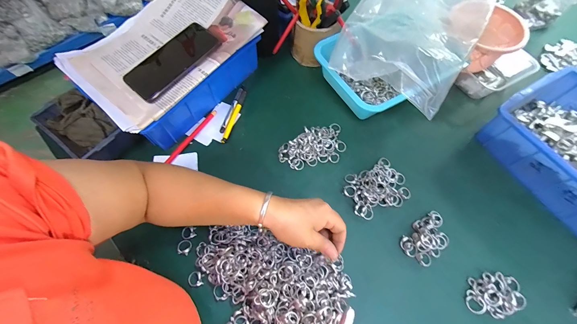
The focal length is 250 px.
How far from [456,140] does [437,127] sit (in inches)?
1.63

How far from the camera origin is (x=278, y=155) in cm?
45.5

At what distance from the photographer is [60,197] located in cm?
19.3

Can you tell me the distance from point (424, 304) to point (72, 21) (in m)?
2.544

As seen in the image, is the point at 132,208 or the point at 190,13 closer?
the point at 132,208

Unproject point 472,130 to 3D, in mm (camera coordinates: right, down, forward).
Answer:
(370, -64, 493)

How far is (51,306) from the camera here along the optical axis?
0.519ft

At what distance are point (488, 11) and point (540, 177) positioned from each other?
29.7 cm

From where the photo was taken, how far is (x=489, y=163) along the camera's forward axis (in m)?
0.458

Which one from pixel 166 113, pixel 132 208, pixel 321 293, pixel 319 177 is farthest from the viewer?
pixel 319 177

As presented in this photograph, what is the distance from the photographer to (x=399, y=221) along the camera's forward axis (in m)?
0.407

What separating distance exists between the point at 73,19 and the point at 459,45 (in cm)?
242.1

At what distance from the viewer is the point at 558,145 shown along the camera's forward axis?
40.7 centimetres

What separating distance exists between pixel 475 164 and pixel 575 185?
12.6 cm

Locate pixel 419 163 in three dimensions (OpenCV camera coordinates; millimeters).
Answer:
(247, 3, 461)

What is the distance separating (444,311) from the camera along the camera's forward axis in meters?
0.352

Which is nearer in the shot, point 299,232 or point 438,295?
point 299,232

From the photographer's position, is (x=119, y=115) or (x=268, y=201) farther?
(x=119, y=115)

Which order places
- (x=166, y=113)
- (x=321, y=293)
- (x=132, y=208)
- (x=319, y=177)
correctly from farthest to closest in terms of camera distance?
(x=319, y=177) → (x=166, y=113) → (x=321, y=293) → (x=132, y=208)

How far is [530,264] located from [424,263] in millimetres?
165

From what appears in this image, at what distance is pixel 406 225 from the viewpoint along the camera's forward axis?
404 mm

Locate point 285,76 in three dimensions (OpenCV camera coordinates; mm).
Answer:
(-7, -189, 543)

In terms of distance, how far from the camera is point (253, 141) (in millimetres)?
471
